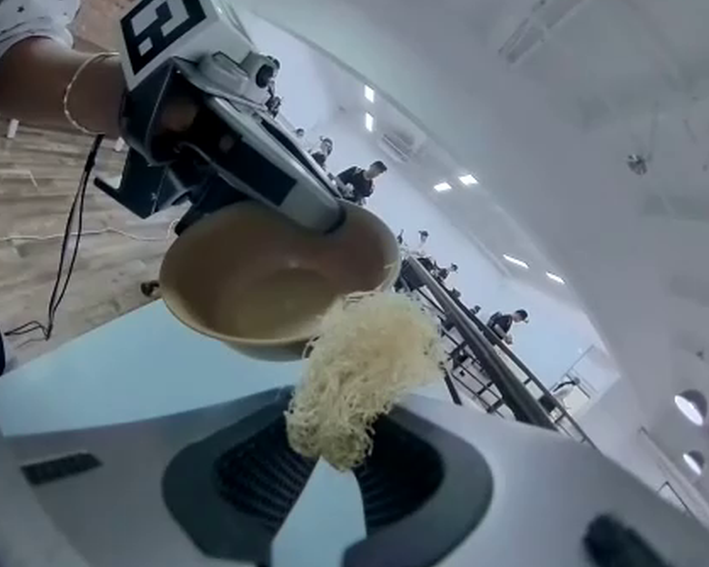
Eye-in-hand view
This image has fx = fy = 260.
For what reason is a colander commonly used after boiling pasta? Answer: To drain the water
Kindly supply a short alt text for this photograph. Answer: Two hand-held grippers handle a bowl and a pale, stringy bundle in a bright workspace.
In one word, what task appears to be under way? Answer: Transferring
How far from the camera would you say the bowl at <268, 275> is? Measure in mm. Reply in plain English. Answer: The camera is 164mm from the bowl at <268, 275>.
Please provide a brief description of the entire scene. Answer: In a bright, white-walled room, a gripper holds a pale, stringy tangle resembling dried noodles beside a tan bowl. A second hand-held device, worn on a person's arm and bearing a black-and-white square marker, is at the bowl. Several people, some wearing dark clothing, are visible in the background near dark railings or frames.
